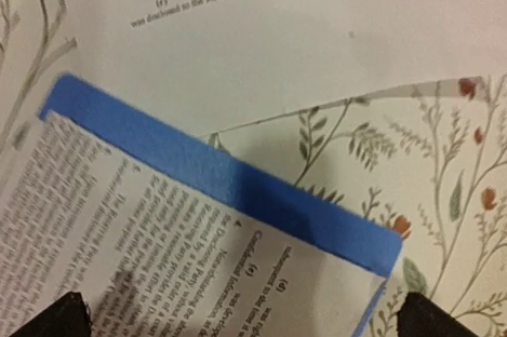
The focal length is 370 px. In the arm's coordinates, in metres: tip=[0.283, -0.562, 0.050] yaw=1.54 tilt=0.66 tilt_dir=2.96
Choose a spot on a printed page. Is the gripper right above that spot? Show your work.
Printed page: at (169, 275)
Where the gripper would land: (230, 290)
Offset right in the image ~ -0.023 m
Offset up in the image ~ 0.005 m
Image right, in the arm's axes = (cos(yaw), sin(yaw)) = (cos(1.54), sin(1.54)) = (0.031, 1.000)
Image up, in the arm's axes = (-sin(yaw), cos(yaw)) = (-1.000, 0.031)
Move = offset right * image right + offset up * image up = -0.023 * (0.031, 1.000) + 0.005 * (-1.000, 0.031) = (-0.006, -0.023) m
Goal = tip + move = (0.283, -0.562) + (-0.006, -0.023) = (0.277, -0.585) m
Length of the move = sqrt((-0.006)**2 + (-0.023)**2) = 0.024 m
Lined up (within 0.02 m)? 0.024 >= 0.02, so no
